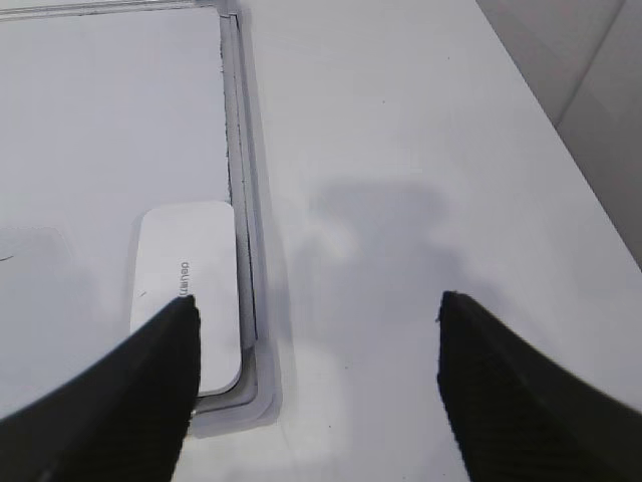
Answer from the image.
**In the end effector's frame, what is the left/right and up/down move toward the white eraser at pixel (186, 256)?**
left by 8.0 centimetres; down by 7.4 centimetres

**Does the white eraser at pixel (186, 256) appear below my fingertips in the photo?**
no

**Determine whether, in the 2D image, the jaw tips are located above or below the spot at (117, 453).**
above

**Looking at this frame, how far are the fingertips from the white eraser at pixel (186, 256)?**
20.6 centimetres

